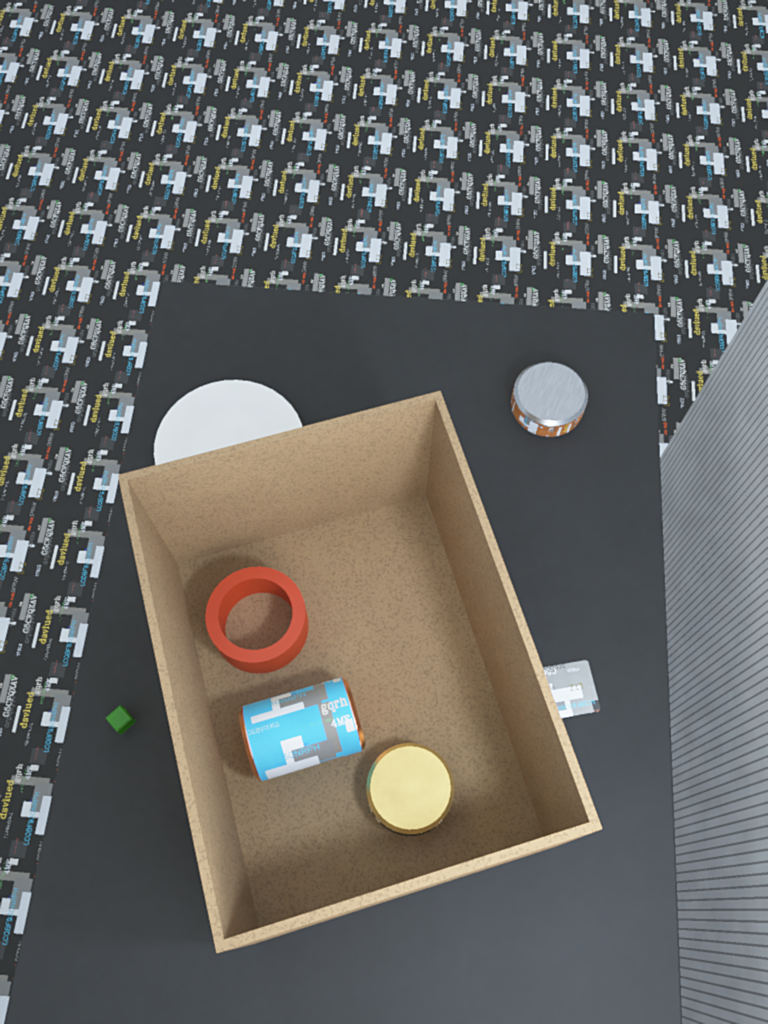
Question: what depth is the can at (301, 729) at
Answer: 0.886 m.

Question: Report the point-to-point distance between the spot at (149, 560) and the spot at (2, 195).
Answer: 1.817 m.

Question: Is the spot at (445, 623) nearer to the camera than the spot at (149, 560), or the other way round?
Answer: The spot at (149, 560).

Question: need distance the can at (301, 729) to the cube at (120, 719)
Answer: 0.197 m.

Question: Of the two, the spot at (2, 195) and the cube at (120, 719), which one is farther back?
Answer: The spot at (2, 195).

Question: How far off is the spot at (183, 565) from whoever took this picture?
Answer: 1.028 m.

